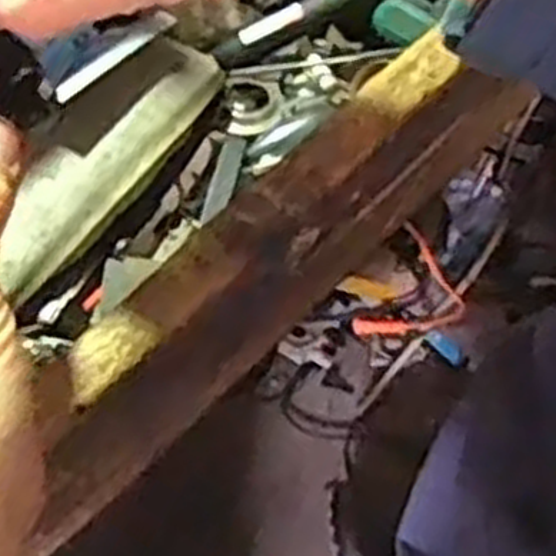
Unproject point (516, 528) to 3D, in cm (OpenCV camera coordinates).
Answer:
(14.4, 15.0, 71.9)

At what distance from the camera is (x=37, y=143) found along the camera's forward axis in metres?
0.444

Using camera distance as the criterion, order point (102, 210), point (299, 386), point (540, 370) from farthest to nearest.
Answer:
point (299, 386) > point (540, 370) > point (102, 210)

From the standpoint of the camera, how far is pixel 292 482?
3.582 feet

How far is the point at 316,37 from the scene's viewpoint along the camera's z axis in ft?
1.727

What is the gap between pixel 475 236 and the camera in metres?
1.064

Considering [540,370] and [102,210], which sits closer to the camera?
[102,210]

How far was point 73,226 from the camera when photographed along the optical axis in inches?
17.14

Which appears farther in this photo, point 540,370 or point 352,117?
point 540,370

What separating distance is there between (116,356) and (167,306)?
2.3 centimetres

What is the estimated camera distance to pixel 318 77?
1.660 feet

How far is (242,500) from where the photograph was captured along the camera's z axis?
3.530ft

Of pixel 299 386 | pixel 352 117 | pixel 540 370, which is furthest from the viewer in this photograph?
pixel 299 386

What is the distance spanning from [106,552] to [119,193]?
2.123 ft

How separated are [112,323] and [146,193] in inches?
4.95

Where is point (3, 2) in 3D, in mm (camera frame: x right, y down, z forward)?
(-75, -75, 286)

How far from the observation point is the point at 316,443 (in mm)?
1106

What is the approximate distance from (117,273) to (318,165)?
113 mm

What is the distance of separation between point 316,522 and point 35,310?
698mm

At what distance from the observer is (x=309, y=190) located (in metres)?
0.372

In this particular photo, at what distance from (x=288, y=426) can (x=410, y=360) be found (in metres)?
0.142

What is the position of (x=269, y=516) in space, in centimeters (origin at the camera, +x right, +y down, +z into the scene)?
(-1.1, 22.2, 107.7)
